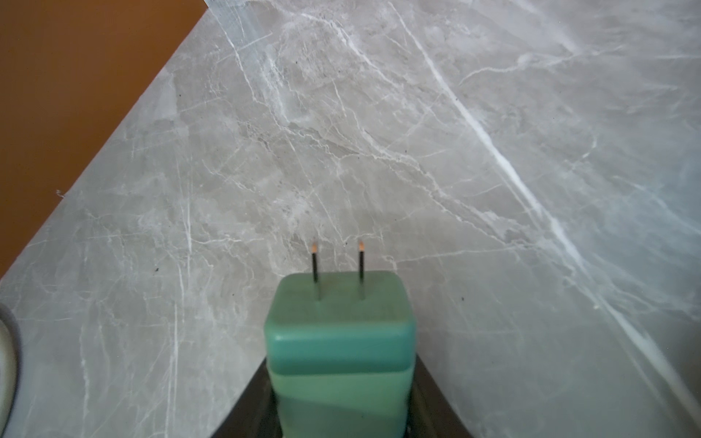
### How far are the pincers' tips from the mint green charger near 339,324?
about 3.9 centimetres

